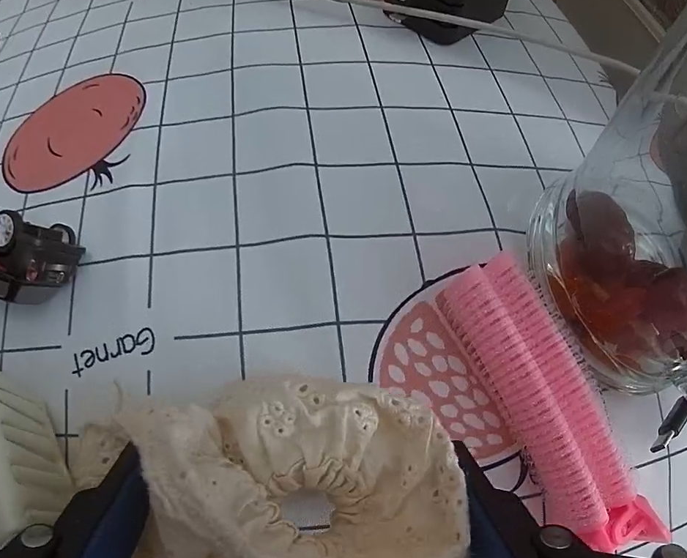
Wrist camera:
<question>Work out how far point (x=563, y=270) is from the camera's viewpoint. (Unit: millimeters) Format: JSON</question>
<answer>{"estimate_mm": 127}</answer>
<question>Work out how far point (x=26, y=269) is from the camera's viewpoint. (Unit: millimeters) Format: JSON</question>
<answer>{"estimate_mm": 107}</answer>
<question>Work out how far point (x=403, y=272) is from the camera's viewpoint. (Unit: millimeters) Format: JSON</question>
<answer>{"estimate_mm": 142}</answer>
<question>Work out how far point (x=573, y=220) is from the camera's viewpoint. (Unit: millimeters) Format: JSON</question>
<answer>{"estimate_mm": 123}</answer>
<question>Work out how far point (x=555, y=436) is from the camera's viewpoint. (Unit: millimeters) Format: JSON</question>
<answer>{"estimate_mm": 104}</answer>
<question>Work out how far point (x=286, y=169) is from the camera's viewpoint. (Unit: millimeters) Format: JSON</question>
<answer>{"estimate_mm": 155}</answer>
